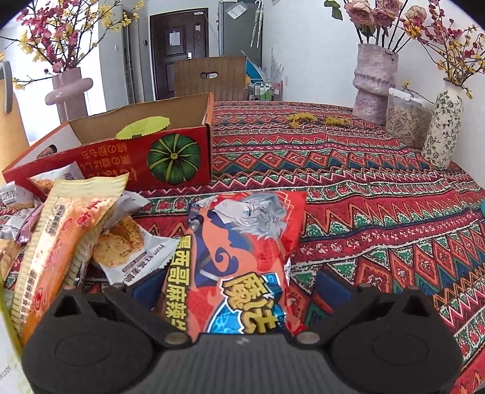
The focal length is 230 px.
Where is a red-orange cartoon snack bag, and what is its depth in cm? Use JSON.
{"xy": [242, 242], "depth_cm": 12.8}
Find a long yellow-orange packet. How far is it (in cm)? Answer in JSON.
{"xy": [60, 236], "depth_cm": 12.6}
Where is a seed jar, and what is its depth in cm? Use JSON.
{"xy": [407, 121], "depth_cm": 37.3}
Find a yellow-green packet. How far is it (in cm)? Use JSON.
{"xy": [142, 128], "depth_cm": 19.8}
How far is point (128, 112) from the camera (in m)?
0.36
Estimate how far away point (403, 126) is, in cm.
39.4
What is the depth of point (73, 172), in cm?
18.7
